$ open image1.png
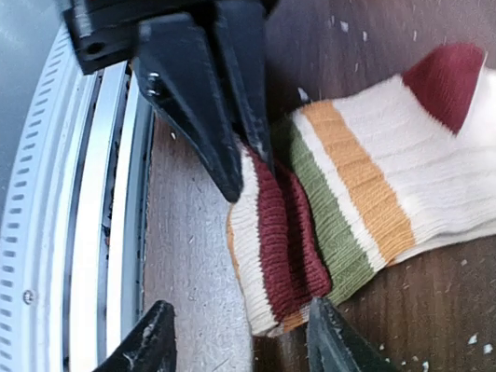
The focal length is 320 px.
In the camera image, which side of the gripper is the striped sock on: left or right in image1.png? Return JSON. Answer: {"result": "right"}
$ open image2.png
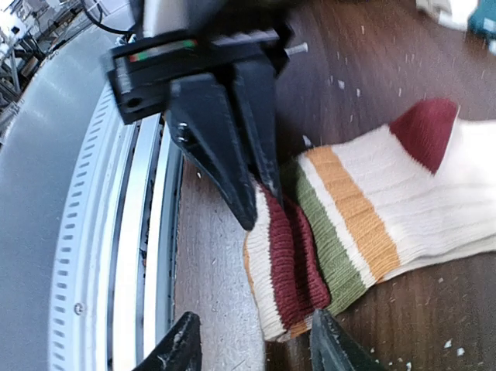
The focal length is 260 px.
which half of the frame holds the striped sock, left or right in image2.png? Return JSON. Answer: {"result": "right"}
